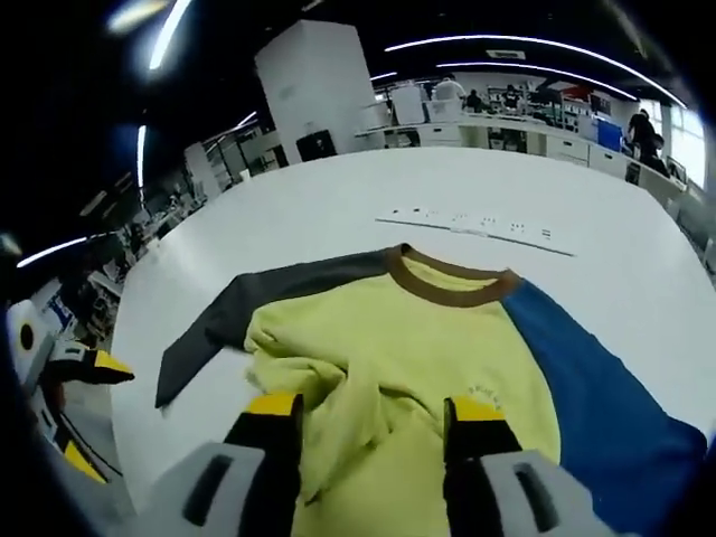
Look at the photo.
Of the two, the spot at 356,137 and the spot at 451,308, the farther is the spot at 356,137.
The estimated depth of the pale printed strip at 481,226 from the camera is twenty-nine centimetres.
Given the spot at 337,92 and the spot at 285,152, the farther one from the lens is the spot at 285,152.
